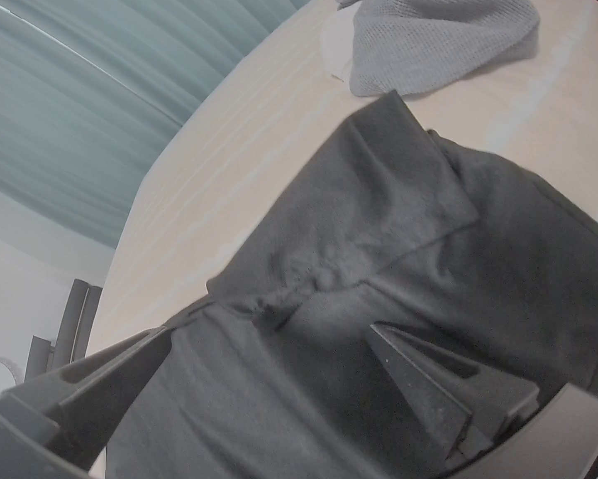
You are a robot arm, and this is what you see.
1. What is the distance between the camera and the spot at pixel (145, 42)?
68.9 cm
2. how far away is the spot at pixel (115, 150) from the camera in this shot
109.9 cm
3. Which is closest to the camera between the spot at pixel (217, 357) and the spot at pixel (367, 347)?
the spot at pixel (367, 347)
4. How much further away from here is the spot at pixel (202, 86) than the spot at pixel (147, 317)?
75.2 cm
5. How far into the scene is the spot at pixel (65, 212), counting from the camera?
128.0 cm
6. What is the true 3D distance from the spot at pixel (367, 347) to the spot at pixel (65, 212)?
251.1 cm
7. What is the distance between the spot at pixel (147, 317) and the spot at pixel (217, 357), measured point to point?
18.4 cm
